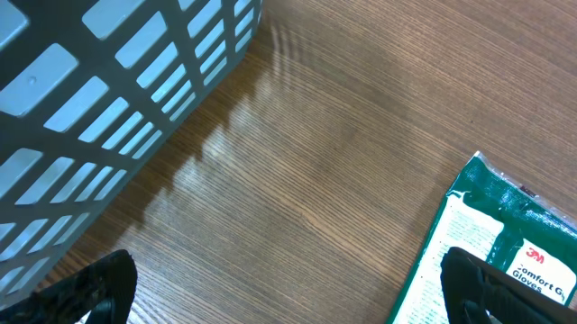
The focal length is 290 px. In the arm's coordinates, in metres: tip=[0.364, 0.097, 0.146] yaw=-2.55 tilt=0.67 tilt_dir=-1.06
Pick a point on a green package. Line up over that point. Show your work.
Green package: at (496, 220)
Spot straight below the gripper: (275, 240)
Gap right in the image ≈ 0.194 m
Gap up in the image ≈ 0.019 m
Image right, in the arm's axes = (cos(yaw), sin(yaw)) = (cos(-2.55), sin(-2.55)) = (-0.830, -0.558)
Image up, in the arm's axes = (-sin(yaw), cos(yaw)) = (0.558, -0.830)
Move = gap right × image right + gap up × image up = 0.194 × (-0.830, -0.558) + 0.019 × (0.558, -0.830) = (-0.150, -0.124) m
New position = tip + move = (0.364, 0.097) + (-0.150, -0.124) = (0.214, -0.027) m
Distance to move = √((-0.150)² + (-0.124)²) = 0.195 m
Lined up to begin with (within 0.02 m)? 0.195 ≥ 0.02, so no
